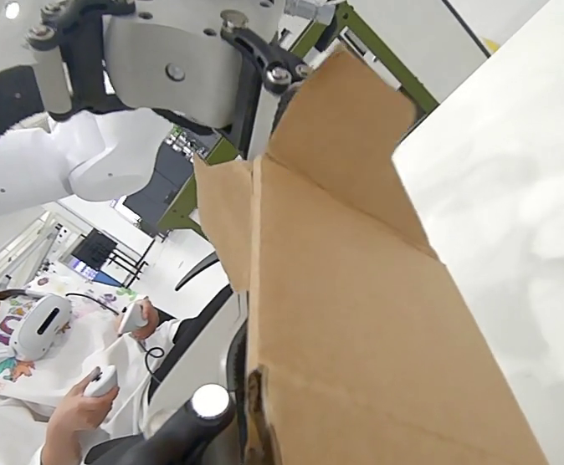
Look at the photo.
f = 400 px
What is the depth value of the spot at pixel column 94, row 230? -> Depth: 4.753 m.
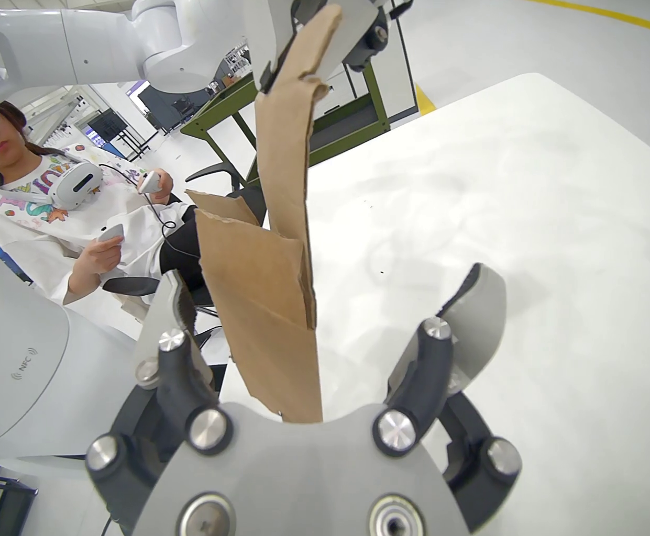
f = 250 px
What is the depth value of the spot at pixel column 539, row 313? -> Depth: 0.235 m.
